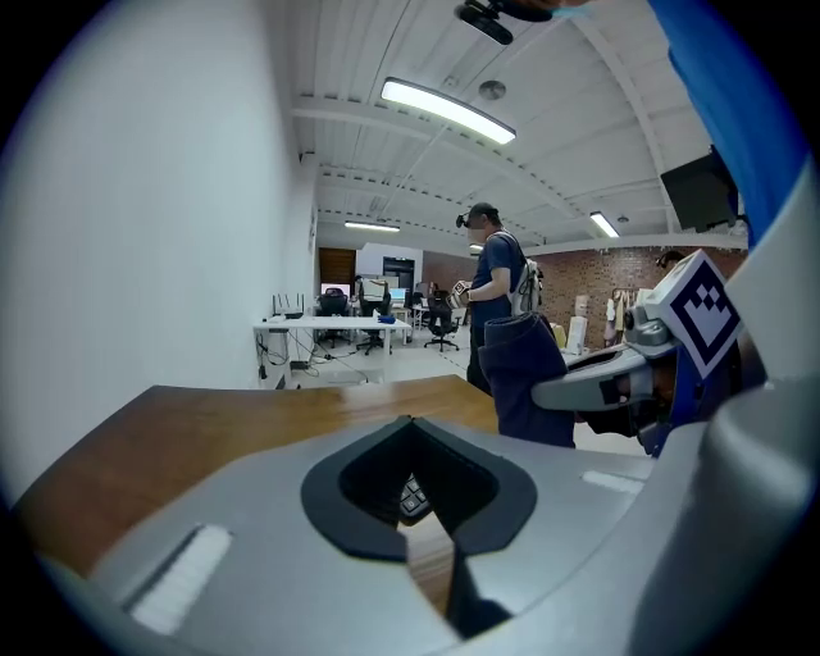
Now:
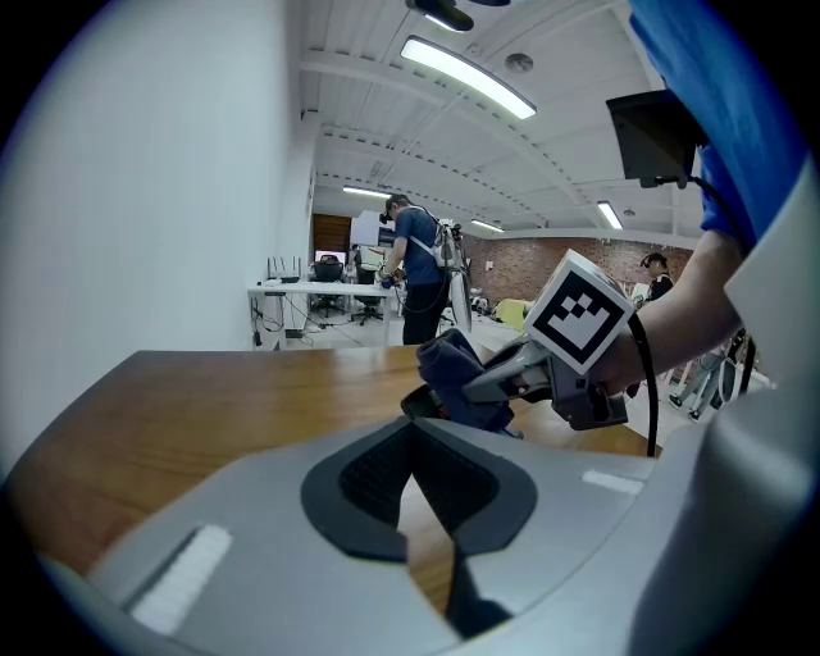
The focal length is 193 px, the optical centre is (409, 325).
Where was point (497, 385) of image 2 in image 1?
moved
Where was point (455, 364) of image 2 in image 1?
moved
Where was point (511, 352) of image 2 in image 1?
moved
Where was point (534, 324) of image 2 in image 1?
moved
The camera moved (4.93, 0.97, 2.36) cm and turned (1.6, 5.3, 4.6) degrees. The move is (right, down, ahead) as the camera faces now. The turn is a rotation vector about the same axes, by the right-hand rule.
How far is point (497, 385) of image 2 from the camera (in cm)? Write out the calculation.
Match in image 1: it moved, so can't triangulate
Depth by eye ~ 18.0 cm
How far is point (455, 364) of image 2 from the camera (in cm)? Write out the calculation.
Match in image 1: it moved, so can't triangulate
Depth by eye ~ 21.3 cm
